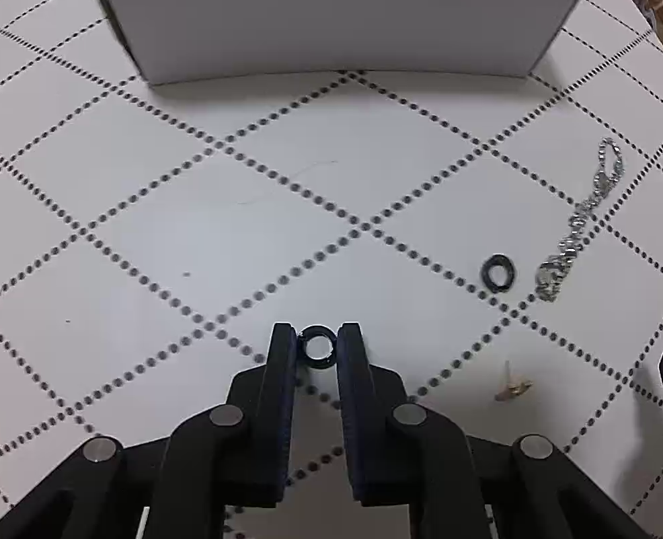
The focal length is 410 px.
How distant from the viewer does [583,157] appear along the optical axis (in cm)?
15.9

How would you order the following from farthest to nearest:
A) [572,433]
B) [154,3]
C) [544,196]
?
[544,196] > [572,433] > [154,3]

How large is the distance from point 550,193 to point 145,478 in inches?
6.64

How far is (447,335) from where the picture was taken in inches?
5.36

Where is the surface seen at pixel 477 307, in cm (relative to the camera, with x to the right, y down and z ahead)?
(5.1, 1.4, 13.9)

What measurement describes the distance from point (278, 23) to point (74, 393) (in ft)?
0.501

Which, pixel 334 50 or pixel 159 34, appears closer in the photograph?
pixel 159 34

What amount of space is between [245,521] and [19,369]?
0.326 ft

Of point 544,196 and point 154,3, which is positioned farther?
point 544,196

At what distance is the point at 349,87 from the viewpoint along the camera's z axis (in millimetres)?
158

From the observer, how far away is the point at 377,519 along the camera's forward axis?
119 mm

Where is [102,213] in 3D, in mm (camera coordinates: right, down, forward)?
(-87, -20, 138)

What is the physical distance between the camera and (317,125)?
15.3 centimetres

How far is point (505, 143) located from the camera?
0.515 ft

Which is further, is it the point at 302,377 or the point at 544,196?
the point at 544,196

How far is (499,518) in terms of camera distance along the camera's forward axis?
0.225 feet

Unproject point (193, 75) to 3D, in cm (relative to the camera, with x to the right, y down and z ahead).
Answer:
(-5.7, -8.0, 15.1)

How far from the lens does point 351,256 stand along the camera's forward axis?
5.55 inches

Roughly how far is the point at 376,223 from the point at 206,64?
93mm

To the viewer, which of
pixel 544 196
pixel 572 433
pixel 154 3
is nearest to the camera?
pixel 154 3

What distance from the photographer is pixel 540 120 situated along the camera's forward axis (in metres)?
0.162

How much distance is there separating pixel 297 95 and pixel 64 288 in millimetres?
119

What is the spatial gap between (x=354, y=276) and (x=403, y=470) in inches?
3.02
